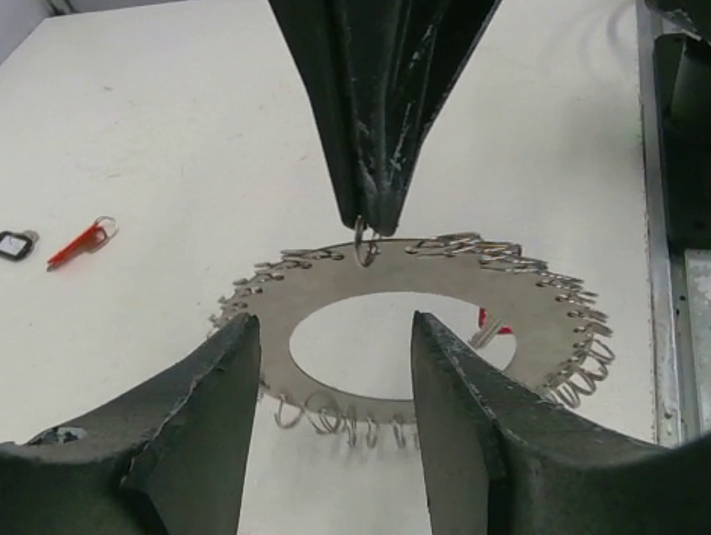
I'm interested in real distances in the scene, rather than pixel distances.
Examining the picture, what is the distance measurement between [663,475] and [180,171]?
485 mm

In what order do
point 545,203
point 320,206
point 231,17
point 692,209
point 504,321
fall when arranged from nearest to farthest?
point 504,321
point 692,209
point 545,203
point 320,206
point 231,17

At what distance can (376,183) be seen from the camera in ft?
0.492

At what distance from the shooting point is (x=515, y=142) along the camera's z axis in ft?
1.374

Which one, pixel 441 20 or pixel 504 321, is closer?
pixel 441 20

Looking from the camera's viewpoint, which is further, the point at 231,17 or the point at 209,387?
the point at 231,17

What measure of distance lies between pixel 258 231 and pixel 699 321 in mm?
277

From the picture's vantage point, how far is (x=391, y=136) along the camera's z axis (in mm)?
148

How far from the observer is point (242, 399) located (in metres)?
0.119

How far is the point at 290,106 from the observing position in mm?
506

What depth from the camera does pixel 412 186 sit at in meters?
0.415

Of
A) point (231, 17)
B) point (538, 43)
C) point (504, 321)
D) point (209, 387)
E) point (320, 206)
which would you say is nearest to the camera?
point (209, 387)

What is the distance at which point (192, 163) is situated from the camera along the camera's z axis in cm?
48.8

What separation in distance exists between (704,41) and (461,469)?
1.121ft

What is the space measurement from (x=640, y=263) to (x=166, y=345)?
291 millimetres

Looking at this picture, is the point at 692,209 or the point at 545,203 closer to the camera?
the point at 692,209

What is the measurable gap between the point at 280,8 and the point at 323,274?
75mm

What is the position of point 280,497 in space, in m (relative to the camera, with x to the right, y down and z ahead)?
(-0.039, 0.118, 0.303)

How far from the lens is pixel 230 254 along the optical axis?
0.415 metres

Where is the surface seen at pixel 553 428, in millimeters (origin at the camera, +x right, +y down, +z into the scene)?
(26, 21, 80)

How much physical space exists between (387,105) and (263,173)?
13.13 inches

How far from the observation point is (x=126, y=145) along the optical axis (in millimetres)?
528

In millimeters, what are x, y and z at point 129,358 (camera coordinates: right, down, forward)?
(-147, 59, 379)
